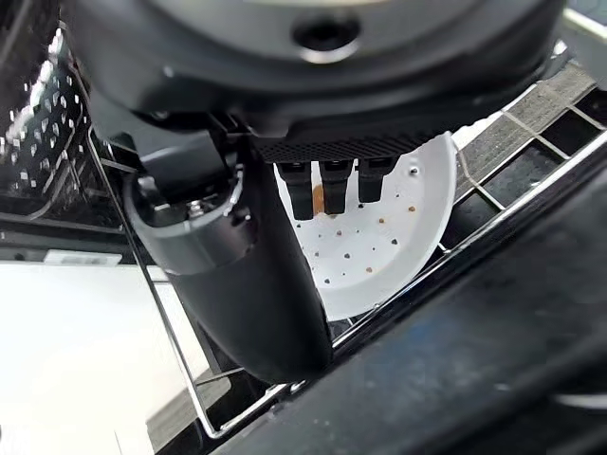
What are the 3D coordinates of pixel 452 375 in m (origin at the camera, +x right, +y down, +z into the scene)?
(0.050, 0.046, 0.095)

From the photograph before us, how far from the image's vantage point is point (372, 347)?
0.113 m

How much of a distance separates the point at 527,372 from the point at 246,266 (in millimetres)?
90

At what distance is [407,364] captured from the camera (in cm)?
10.5

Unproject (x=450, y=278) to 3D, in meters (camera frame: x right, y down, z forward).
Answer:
(0.059, 0.016, 0.113)

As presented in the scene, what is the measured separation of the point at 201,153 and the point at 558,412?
11.4 cm

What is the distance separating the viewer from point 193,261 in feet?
0.208

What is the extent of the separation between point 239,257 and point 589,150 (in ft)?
0.470

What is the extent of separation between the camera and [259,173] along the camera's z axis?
66 millimetres

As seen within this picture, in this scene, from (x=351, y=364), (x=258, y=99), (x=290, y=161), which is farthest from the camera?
(x=351, y=364)

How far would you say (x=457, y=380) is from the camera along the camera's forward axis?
94 mm

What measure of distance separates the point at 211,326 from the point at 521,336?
0.096 metres

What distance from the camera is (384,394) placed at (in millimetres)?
104

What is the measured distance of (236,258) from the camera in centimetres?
6.5

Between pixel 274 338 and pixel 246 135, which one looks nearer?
pixel 246 135

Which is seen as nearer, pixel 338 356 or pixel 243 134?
pixel 243 134

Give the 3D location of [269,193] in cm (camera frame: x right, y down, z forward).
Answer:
(-0.8, -1.1, 7.0)

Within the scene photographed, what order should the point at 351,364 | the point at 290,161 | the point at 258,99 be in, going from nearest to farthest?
the point at 258,99
the point at 290,161
the point at 351,364

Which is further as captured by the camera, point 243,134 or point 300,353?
point 300,353

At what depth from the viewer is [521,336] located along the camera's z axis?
0.299 feet

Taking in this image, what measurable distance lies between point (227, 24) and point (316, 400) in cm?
12.6

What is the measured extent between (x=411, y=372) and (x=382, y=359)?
0.036 feet

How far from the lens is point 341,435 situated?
0.351 feet
